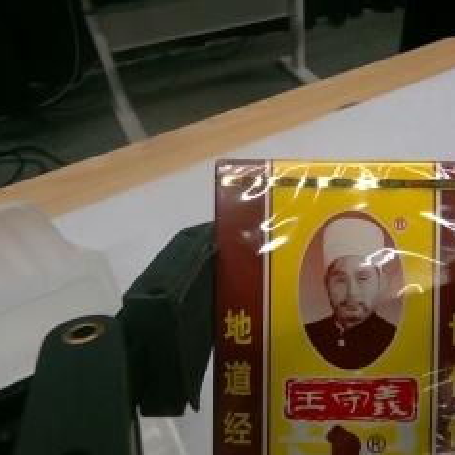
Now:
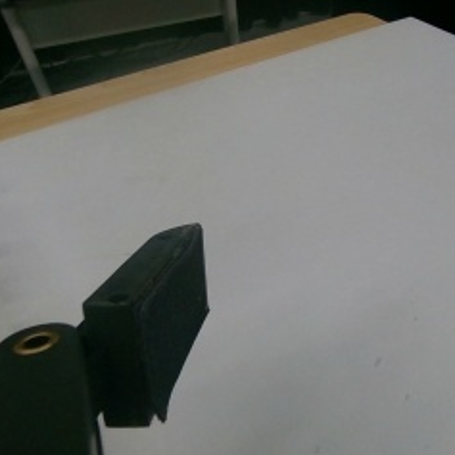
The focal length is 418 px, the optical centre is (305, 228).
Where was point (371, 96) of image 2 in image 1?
out of view
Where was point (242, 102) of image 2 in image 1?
[354, 151]
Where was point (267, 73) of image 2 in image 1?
[375, 116]
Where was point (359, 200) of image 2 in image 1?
out of view
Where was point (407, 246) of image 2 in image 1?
out of view
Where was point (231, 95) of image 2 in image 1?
[342, 141]
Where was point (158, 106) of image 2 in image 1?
[270, 153]
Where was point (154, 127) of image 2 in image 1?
hidden
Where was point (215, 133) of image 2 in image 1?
hidden
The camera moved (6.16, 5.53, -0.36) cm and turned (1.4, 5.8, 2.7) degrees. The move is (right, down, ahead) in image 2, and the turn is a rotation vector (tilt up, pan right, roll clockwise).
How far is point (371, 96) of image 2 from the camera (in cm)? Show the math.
In image 1: out of view, so can't triangulate
Depth ~ 40.4 cm
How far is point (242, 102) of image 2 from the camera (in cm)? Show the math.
In image 1: (354, 151)
Lens distortion: small
Corrected for the turn = (354, 151) rotated by (-1.4, -5.8, -2.7) degrees = (308, 161)
Shift in x = 308 - 242 = 66 px
Pixels from centre = 308 - 305 = 3 px
Depth = (focal length * move right - pixels from centre * move ahead) / shift = (418 * 6.16 - 3 * (-0.36)) / 66 = (2574.88 - (-1.08)) / 66 = 2575.96 / 66 = 39.0 cm
